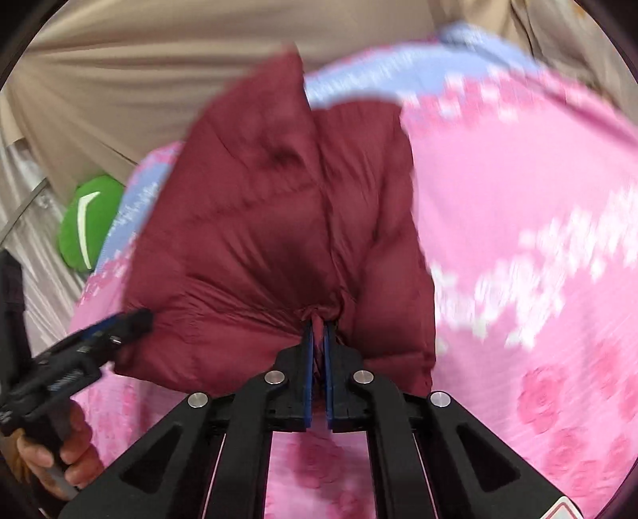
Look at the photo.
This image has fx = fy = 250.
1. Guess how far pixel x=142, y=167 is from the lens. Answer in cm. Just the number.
57.0
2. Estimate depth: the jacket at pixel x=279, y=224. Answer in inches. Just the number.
5.3
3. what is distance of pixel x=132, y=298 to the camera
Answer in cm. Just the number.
15.4
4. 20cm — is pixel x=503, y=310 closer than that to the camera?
Yep
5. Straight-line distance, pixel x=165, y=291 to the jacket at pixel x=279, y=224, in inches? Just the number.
3.7
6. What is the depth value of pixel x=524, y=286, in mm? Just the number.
106
